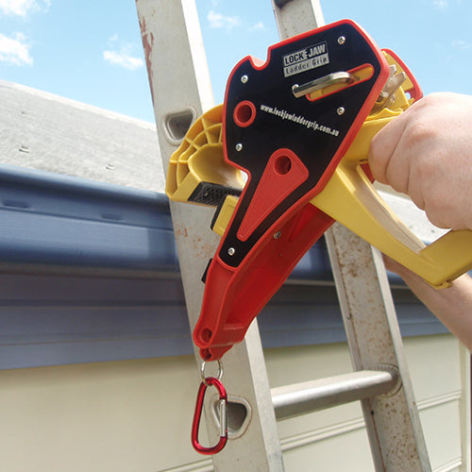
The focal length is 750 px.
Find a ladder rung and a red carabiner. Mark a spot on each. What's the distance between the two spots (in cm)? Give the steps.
Ladder rung: pixel (330, 392), depth: about 76.0 cm
Red carabiner: pixel (199, 414), depth: about 63.1 cm
Difference in the image plane: about 12.7 cm
Depth difference = 76.0 - 63.1 = 12.9 cm
Straight-line distance = sqrt(difference in the image plane^2 + depth difference^2) = sqrt(12.7^2 + 12.9^2) = 18.1 cm
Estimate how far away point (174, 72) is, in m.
0.72
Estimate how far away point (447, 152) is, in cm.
55.2
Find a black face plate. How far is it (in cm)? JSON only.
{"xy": [293, 117], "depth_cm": 61.7}
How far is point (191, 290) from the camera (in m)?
0.70
